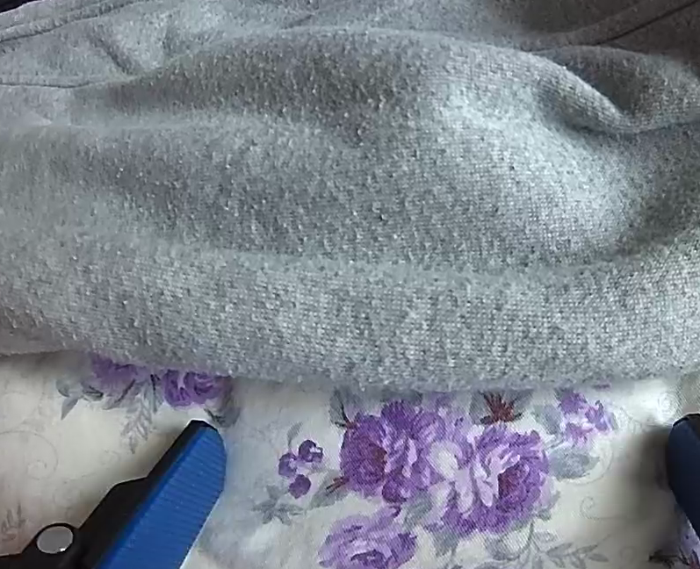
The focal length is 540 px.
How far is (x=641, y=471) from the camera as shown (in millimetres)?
85

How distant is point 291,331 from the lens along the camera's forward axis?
93 millimetres

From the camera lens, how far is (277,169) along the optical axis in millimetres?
113

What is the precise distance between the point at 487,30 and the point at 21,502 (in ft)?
0.566

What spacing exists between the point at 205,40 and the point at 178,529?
152mm

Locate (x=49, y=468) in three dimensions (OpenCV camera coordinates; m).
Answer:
(-0.073, 0.043, 0.109)

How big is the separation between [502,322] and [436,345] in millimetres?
12

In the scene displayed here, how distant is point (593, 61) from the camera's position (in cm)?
11.0

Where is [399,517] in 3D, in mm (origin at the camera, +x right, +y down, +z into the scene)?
(8, 41, 90)

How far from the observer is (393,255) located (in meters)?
0.101

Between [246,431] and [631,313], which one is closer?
[631,313]

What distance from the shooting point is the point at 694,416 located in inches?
3.30

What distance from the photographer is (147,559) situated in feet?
0.253

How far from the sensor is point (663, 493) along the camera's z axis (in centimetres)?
8.2

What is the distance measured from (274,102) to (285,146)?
0.062 feet

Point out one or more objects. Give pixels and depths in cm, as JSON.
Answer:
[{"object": "grey sweatpants", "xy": [357, 185], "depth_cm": 10.7}]

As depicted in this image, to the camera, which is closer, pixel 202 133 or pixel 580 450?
pixel 580 450
